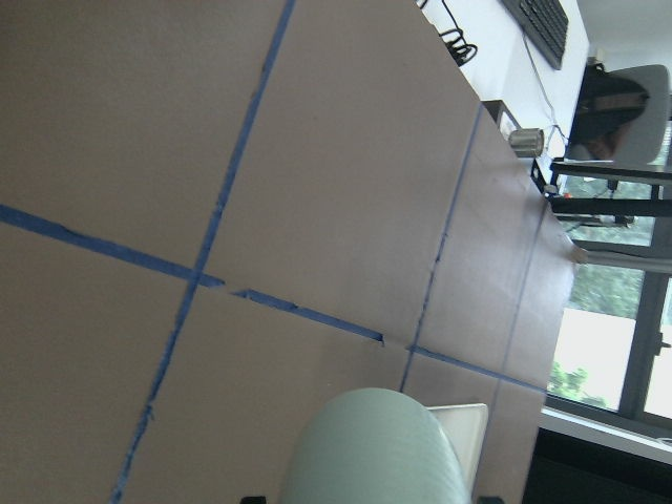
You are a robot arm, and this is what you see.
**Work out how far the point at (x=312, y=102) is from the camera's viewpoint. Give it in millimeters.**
Approximately 484 mm

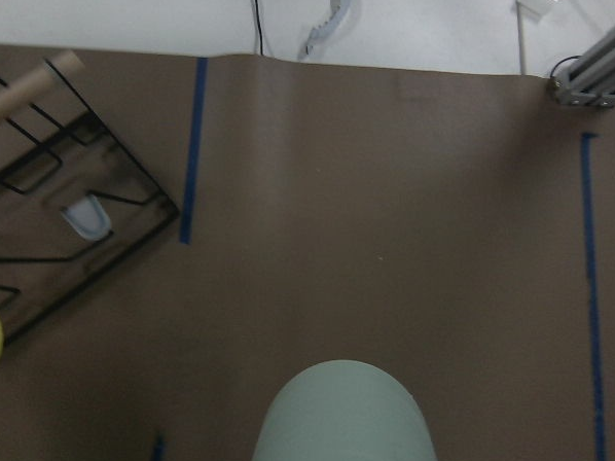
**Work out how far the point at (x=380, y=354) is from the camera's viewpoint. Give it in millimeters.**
Approximately 438 mm

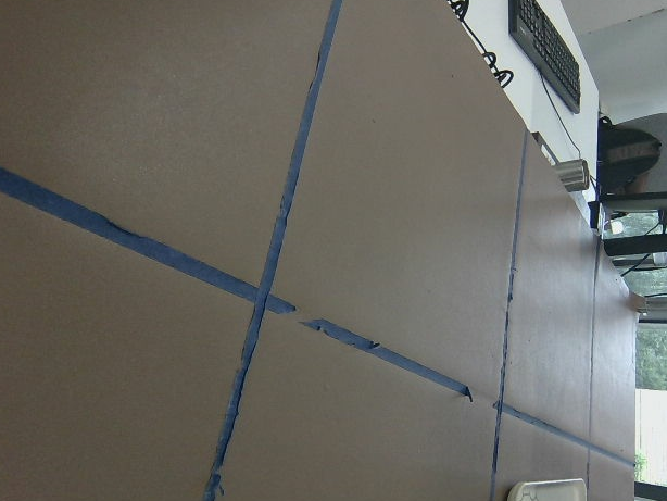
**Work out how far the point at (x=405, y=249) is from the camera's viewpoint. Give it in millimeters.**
Approximately 463 mm

